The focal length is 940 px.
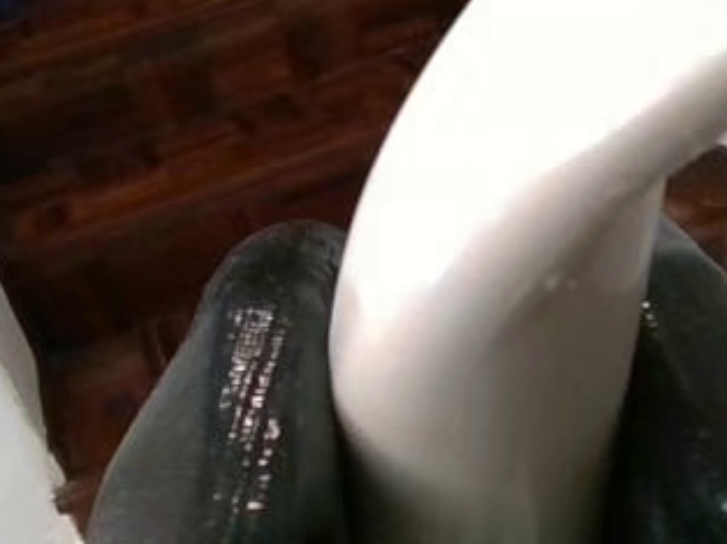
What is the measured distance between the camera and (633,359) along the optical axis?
0.217ft

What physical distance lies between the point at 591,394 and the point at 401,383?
1.2 cm

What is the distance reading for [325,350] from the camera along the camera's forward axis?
6.9cm

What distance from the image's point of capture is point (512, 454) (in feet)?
0.200

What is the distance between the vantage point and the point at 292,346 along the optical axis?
0.227 ft

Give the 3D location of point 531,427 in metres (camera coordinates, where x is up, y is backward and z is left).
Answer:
(-0.010, -0.060, -0.011)

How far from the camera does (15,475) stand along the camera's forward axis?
995 mm

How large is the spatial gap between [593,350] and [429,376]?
0.40 inches

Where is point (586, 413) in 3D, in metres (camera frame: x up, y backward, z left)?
(-0.009, -0.060, -0.014)

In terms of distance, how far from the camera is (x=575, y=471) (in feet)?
0.207

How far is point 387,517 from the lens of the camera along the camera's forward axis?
2.66 inches

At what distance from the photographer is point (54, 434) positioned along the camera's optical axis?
42.06 inches

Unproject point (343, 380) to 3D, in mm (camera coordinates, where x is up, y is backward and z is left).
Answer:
(-7, -64, 1)

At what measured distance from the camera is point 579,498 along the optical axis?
6.6cm
